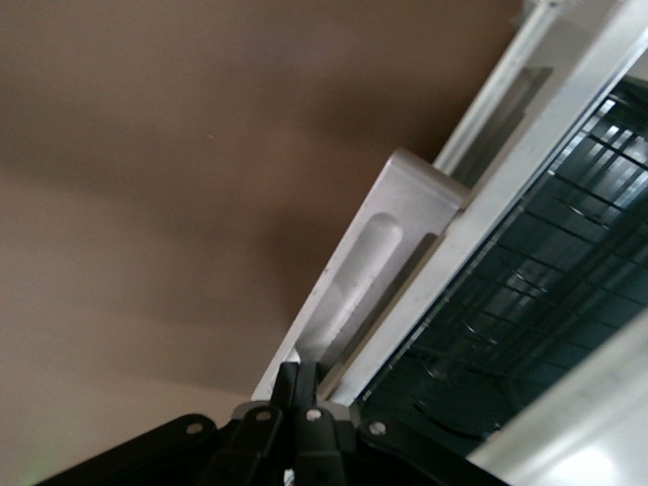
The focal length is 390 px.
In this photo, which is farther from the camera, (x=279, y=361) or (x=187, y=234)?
(x=187, y=234)

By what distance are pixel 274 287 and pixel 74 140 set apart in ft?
0.61

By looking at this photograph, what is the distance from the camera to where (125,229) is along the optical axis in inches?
11.79

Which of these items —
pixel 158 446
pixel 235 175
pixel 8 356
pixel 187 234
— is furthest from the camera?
pixel 8 356

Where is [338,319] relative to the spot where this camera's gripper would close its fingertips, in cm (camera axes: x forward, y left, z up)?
(2.1, -1.4, 1.9)

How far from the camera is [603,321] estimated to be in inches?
10.97

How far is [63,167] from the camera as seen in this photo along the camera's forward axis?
26.7 centimetres

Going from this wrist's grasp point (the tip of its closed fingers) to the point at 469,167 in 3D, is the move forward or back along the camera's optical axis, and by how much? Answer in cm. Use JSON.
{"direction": "forward", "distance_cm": 8.3}

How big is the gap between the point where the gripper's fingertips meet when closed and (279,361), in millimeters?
38

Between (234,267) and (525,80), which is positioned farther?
(234,267)

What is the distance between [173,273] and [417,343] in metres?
0.21

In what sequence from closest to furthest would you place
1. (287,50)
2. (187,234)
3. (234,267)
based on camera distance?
(287,50) → (187,234) → (234,267)

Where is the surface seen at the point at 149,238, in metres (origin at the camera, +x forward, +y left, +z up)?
(0.307, 0.141, 0.004)

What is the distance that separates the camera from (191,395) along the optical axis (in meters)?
0.43

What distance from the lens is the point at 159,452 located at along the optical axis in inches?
3.61

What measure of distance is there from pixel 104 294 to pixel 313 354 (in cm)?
23.9

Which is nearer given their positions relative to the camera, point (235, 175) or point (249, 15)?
point (249, 15)

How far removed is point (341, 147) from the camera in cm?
28.1

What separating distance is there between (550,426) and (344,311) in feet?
0.28

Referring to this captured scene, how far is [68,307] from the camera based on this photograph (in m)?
0.34

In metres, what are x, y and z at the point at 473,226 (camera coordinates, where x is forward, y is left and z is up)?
(0.144, -0.053, 0.006)

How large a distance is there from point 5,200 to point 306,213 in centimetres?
21.6

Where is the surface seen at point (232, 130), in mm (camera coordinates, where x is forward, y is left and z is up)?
(265, 65, 77)

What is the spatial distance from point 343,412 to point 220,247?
215mm

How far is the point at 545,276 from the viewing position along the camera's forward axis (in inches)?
10.08

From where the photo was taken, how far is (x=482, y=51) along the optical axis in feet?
0.83

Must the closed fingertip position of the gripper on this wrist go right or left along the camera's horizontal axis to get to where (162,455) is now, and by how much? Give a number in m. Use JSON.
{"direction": "left", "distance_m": 0.030}
